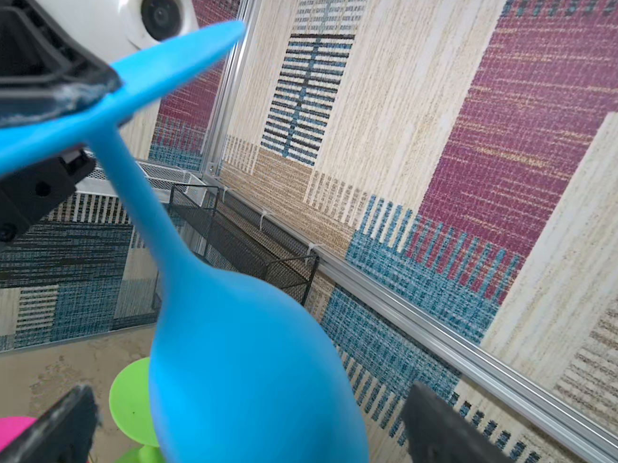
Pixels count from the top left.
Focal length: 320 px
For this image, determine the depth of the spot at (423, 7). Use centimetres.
48.5 cm.
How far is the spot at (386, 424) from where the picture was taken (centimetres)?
The depth is 53.5 cm.
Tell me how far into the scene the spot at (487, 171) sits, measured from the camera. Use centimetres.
Roughly 44.6 cm.
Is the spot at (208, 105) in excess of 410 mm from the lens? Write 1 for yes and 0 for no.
1
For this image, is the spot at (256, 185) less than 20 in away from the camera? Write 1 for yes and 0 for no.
0
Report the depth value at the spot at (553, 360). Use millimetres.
Around 418 mm.
